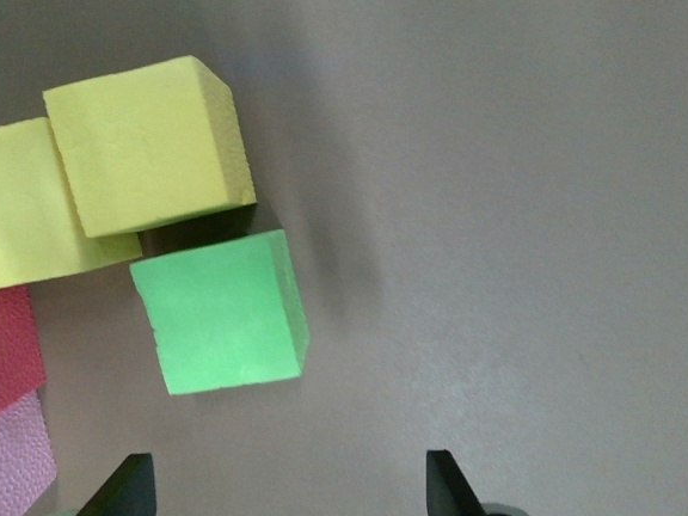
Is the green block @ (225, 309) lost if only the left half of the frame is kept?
No
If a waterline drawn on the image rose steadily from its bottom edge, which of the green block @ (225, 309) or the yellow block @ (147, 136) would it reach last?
The yellow block
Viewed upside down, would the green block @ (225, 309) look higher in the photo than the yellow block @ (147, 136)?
Yes
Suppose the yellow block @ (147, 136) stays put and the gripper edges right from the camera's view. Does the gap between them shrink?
No
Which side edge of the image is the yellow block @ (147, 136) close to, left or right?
Left
